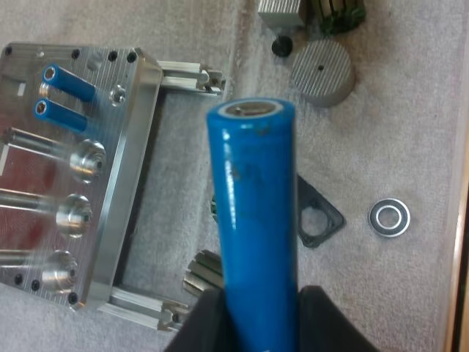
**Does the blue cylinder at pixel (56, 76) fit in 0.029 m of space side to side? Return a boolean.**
True

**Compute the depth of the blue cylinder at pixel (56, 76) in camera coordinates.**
Around 0.373 m.

